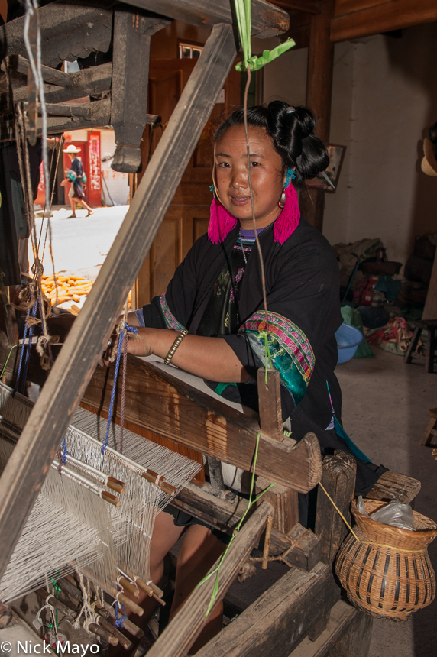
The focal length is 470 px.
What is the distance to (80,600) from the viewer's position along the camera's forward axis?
5.02ft

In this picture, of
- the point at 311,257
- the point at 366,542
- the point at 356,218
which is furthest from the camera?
the point at 356,218

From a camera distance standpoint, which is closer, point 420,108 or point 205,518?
point 205,518

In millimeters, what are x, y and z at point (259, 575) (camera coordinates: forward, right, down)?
(2566, 222, 1341)

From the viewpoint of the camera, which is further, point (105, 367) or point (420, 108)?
point (420, 108)

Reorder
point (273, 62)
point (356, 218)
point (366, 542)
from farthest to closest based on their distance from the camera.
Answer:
point (356, 218) > point (273, 62) > point (366, 542)

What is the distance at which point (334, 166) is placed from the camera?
7.41 meters

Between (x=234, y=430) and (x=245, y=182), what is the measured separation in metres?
0.94

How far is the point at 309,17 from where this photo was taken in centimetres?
580

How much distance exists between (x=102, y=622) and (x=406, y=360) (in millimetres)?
4877

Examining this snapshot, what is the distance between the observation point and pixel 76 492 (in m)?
1.25

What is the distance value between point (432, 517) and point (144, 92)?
2.72 metres

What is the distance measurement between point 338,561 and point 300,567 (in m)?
0.12

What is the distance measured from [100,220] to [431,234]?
12325 mm

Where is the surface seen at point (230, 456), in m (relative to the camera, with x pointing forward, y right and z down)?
(1.28, 0.03, 0.35)

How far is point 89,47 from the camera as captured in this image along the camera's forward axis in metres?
1.27

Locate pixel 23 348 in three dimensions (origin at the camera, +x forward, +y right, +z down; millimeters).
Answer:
(1617, -667, 69)

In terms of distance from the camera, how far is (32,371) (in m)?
1.72

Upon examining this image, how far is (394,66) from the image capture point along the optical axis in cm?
727

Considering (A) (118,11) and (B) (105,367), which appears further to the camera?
(B) (105,367)

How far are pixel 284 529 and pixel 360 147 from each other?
7816 millimetres

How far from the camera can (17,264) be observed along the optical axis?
2861 mm

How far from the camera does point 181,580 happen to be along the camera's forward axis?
5.59 ft
